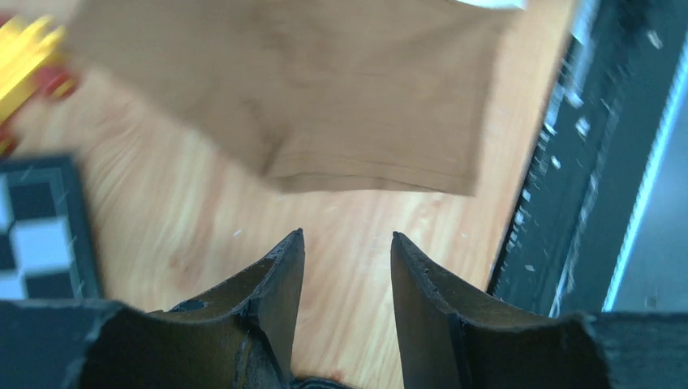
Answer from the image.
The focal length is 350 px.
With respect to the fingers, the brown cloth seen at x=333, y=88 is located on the left.
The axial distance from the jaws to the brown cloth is 0.19 meters.
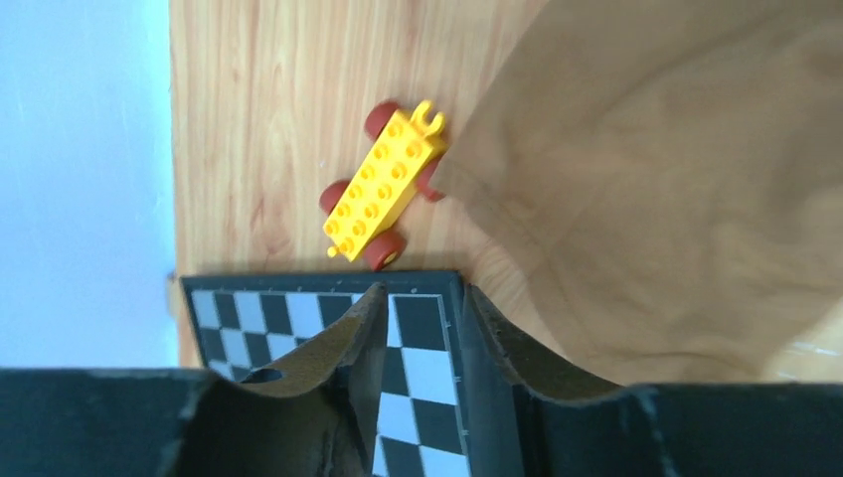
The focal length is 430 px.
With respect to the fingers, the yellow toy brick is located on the left.
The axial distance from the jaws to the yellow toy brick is 0.10 meters.
